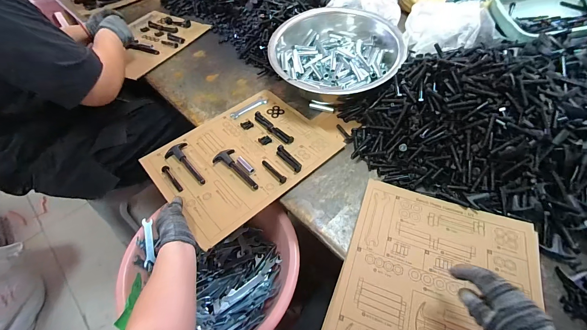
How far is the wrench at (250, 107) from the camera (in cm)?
75.0
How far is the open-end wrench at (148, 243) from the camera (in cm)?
63.0
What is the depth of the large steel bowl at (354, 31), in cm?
76.1
